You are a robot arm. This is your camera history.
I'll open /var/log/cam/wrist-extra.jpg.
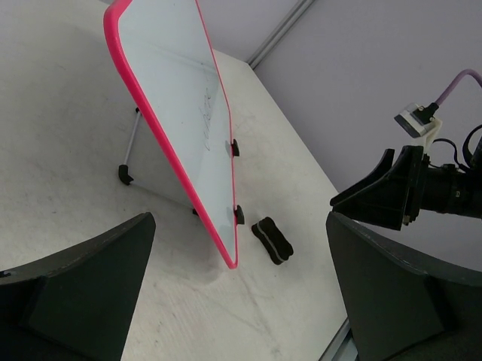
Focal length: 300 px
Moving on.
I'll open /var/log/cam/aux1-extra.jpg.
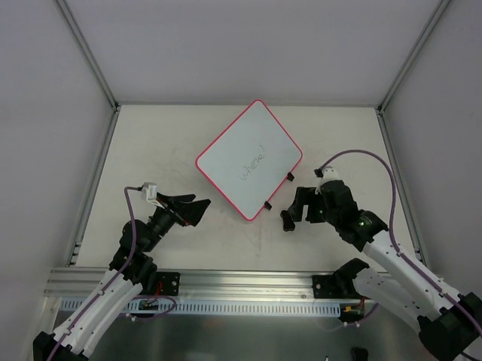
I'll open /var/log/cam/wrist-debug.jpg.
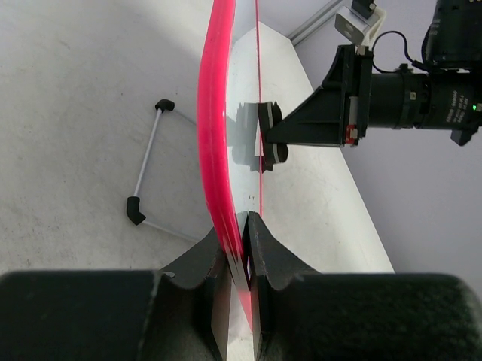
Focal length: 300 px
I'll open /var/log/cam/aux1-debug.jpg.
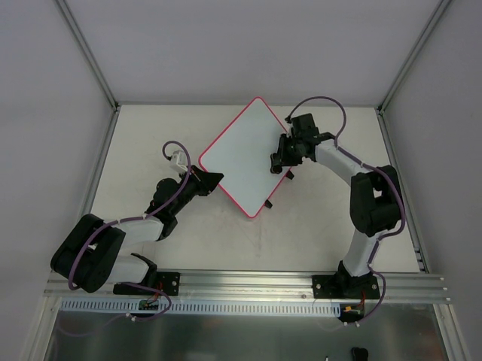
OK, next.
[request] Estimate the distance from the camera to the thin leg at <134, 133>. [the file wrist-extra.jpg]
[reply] 0.41 m
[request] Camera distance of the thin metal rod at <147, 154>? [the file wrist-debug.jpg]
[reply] 0.30 m
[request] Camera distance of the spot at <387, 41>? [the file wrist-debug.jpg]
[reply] 0.71 m
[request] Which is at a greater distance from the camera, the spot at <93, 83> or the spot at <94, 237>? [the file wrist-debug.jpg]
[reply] the spot at <93, 83>
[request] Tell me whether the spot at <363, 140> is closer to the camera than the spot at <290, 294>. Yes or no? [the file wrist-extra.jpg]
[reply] no
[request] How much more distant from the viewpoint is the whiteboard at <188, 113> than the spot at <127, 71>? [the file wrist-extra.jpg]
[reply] 0.11 m
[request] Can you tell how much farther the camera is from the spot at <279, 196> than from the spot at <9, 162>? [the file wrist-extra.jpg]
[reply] 0.30 m
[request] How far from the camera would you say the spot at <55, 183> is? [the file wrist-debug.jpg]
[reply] 0.23 m
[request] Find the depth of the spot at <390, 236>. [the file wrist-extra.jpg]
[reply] 0.80 m
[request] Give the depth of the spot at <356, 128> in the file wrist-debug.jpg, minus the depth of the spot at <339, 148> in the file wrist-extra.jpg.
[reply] -0.56 m
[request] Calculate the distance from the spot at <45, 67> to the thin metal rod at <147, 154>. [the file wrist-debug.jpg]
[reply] 0.11 m
